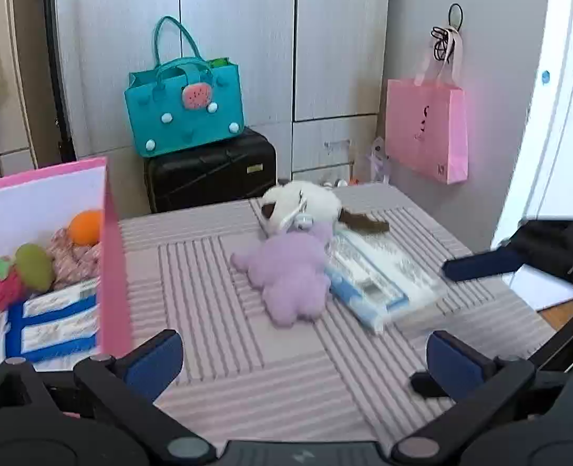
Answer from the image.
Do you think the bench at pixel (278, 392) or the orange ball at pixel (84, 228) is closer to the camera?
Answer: The bench.
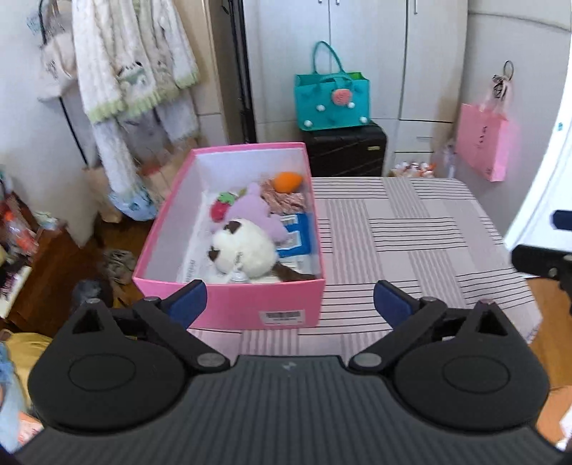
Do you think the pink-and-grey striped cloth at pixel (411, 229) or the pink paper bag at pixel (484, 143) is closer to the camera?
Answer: The pink-and-grey striped cloth.
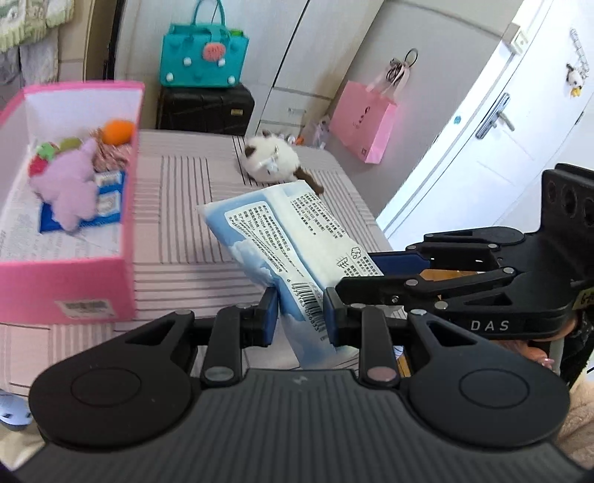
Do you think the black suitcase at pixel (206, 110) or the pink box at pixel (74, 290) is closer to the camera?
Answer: The pink box.
